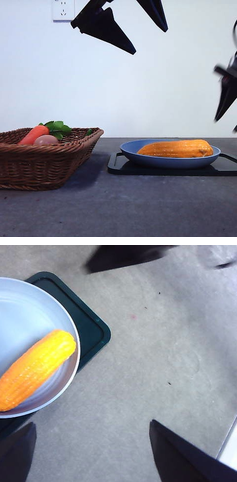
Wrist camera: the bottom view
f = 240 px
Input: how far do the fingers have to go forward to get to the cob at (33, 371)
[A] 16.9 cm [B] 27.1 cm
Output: [A]
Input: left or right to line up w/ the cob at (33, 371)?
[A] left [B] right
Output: [A]
